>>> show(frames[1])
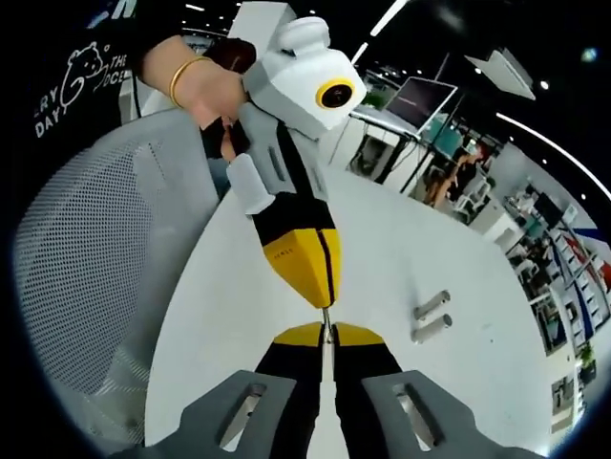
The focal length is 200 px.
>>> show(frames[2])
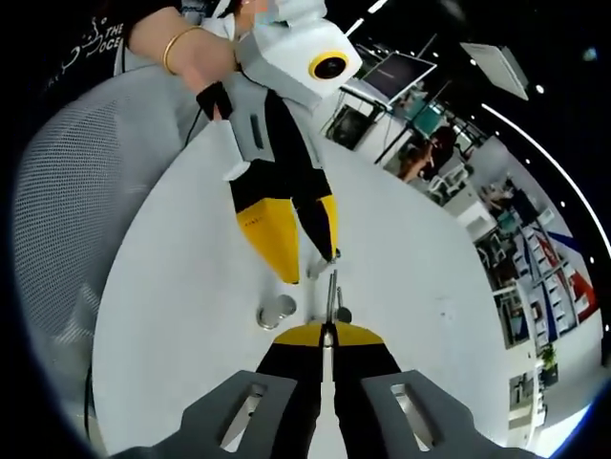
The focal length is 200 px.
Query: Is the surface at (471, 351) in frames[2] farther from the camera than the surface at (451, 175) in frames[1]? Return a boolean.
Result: False
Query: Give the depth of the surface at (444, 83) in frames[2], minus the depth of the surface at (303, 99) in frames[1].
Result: 1.000 meters.
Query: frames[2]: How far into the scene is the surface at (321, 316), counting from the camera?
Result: 0.238 meters.
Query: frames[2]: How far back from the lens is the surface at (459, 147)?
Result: 4.251 meters.
